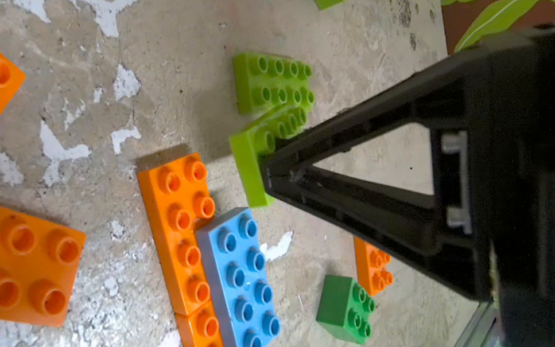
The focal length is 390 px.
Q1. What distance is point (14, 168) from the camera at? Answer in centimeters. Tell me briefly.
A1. Looks like 11.7 centimetres.

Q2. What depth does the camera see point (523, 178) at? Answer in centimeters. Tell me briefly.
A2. Around 11.3 centimetres.

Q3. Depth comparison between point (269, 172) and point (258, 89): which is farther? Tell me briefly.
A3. That's point (258, 89).

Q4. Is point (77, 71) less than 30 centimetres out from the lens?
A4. yes

